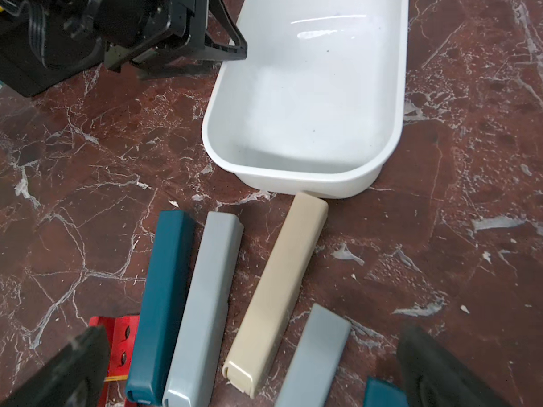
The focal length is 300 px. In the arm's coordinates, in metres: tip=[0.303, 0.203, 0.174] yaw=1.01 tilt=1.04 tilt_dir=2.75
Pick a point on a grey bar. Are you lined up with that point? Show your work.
Grey bar: at (300, 401)
Going straight down, the gripper lands at: (305, 357)
Offset right in the picture ≈ -0.005 m
Offset up in the picture ≈ -0.022 m
Picture right, in the arm's axes = (cos(yaw), sin(yaw)) = (cos(1.01), sin(1.01)) = (0.532, 0.847)
Picture up, in the arm's axes = (-sin(yaw), cos(yaw)) = (-0.847, 0.532)
Move = offset right × picture right + offset up × picture up = -0.005 × (0.532, 0.847) + (-0.022) × (-0.847, 0.532) = (0.016, -0.016) m
New position = tip + move = (0.303, 0.203) + (0.016, -0.016) = (0.319, 0.187) m
Distance to move = √(0.016² + (-0.016)²) = 0.023 m
Lined up (within 0.02 m)? 0.023 ≥ 0.02, so no
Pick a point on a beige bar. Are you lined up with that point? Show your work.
Beige bar: at (249, 356)
Going straight down, the gripper lands at: (305, 357)
Offset right in the picture ≈ -0.040 m
Offset up in the picture ≈ 0.001 m
Picture right, in the arm's axes = (cos(yaw), sin(yaw)) = (cos(1.01), sin(1.01)) = (0.532, 0.847)
Picture up, in the arm's axes = (-sin(yaw), cos(yaw)) = (-0.847, 0.532)
Move = offset right × picture right + offset up × picture up = -0.040 × (0.532, 0.847) + 0.001 × (-0.847, 0.532) = (-0.022, -0.033) m
New position = tip + move = (0.303, 0.203) + (-0.022, -0.033) = (0.281, 0.170) m
Distance to move = √((-0.022)² + (-0.033)²) = 0.040 m
Lined up (within 0.02 m)? 0.040 ≥ 0.02, so no
